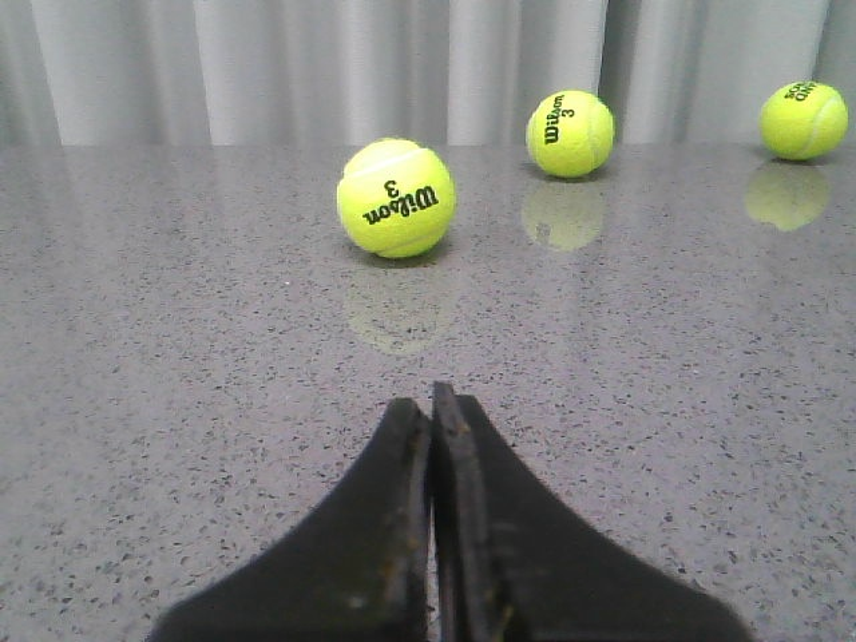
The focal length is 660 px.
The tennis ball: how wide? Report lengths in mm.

66 mm

